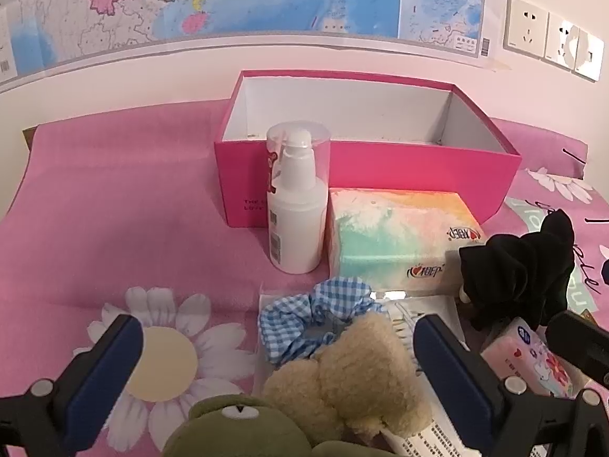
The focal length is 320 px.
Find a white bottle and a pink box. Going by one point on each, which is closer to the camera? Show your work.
White bottle: pixel (297, 198), depth ≈ 21.9 cm
Pink box: pixel (399, 132), depth ≈ 40.9 cm
Comparison: 21.9 < 40.9
Closer to the camera: white bottle
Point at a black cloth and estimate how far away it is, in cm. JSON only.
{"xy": [510, 277], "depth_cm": 16.0}
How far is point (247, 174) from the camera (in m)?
0.264
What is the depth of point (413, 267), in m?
0.207
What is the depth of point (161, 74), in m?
0.410
